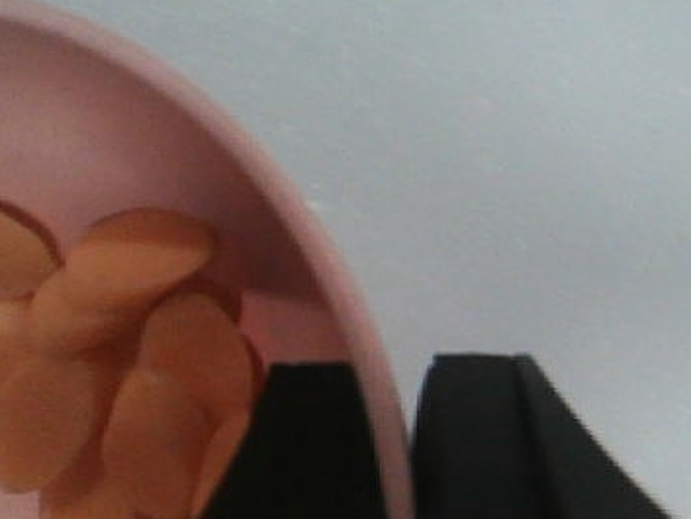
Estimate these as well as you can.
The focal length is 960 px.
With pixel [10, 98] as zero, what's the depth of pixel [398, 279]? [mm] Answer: 70 mm
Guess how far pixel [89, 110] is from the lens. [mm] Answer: 140 mm
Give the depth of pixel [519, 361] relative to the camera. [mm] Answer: 113 mm
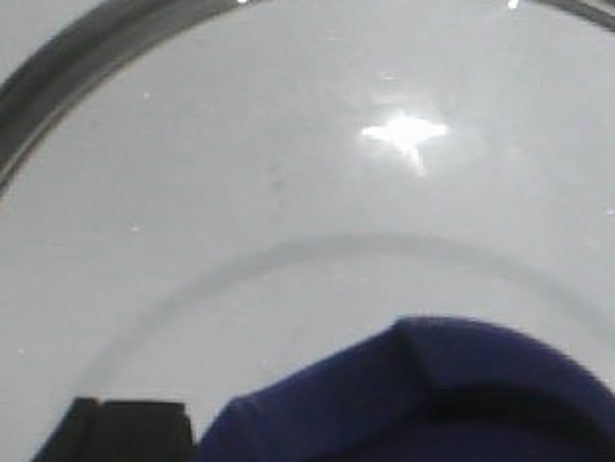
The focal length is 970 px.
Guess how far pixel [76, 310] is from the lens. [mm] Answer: 244 mm
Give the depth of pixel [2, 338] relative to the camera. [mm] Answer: 245 mm
